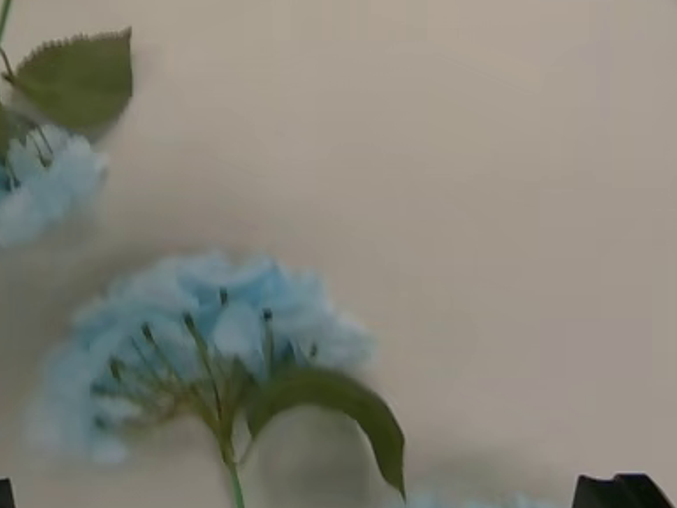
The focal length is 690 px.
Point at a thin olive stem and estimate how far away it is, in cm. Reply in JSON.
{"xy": [229, 463], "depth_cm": 36.9}
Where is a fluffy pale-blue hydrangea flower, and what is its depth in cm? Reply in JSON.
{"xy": [259, 315], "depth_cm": 33.8}
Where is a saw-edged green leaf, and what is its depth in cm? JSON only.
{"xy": [83, 85], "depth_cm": 49.8}
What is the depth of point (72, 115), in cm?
48.8
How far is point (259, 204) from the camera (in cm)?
45.2
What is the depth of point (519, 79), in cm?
49.1
